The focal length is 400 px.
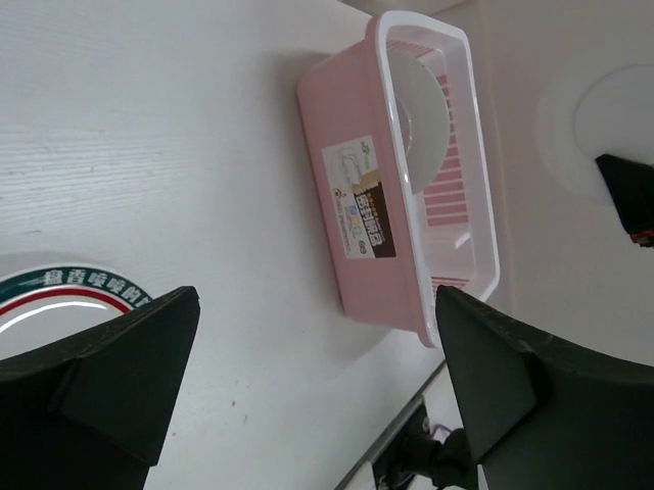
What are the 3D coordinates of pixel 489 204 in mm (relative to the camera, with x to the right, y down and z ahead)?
(276, -79, 687)

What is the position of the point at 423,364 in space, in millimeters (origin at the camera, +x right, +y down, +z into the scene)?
(187, 229, 798)

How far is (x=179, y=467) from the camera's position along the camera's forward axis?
1.237 feet

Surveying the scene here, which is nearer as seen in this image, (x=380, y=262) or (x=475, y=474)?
(x=380, y=262)

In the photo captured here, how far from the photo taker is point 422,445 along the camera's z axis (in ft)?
2.222

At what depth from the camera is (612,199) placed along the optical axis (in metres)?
0.401

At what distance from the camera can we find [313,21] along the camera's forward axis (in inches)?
22.37

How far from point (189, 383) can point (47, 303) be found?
5.93 inches

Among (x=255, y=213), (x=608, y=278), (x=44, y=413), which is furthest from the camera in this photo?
(x=608, y=278)

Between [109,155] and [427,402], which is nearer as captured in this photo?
[109,155]

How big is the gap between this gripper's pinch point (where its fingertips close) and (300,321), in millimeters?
379

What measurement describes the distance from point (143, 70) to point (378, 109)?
236 millimetres

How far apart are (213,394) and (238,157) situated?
25.7cm

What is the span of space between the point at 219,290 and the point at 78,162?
0.573ft

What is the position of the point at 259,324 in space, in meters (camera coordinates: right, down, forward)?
(-0.082, 0.085, 0.463)

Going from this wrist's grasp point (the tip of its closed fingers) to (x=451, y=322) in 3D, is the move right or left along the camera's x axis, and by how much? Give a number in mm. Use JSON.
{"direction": "right", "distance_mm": 46}

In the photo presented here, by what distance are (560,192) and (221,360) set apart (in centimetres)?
67.6

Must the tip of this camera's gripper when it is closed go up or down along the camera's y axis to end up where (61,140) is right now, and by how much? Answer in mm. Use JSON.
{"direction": "up", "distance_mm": 103}

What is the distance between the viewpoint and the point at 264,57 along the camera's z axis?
489mm

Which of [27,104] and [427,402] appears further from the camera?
[427,402]

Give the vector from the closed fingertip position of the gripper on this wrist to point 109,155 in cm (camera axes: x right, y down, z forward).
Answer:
(-18.2, -9.7, 18.9)

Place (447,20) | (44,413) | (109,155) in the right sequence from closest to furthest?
1. (44,413)
2. (109,155)
3. (447,20)

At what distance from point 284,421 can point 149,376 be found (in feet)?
1.365

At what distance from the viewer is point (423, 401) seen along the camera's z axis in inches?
30.62

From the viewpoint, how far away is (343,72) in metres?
0.464

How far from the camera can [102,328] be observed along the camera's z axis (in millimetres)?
102

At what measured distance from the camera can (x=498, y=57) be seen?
2.461ft
